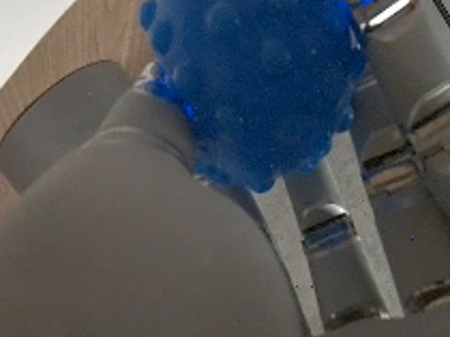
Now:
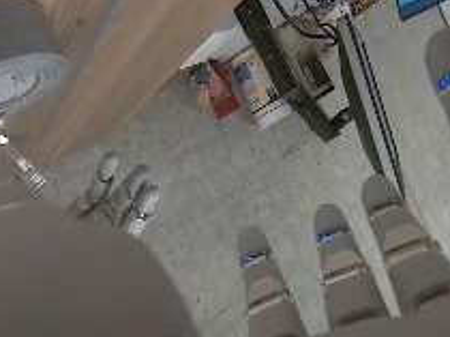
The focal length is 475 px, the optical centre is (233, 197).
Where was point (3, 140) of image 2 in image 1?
hidden
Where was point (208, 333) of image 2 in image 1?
hidden
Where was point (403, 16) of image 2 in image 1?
out of view
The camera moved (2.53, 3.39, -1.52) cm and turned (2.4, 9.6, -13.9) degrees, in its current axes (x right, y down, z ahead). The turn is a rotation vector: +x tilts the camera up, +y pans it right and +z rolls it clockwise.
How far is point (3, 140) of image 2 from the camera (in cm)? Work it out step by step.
Same point in image 1: hidden, so can't triangulate
Depth by eye ≈ 71.2 cm
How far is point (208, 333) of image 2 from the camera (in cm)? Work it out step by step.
Same point in image 1: hidden, so can't triangulate
Depth by eye ≈ 122.5 cm
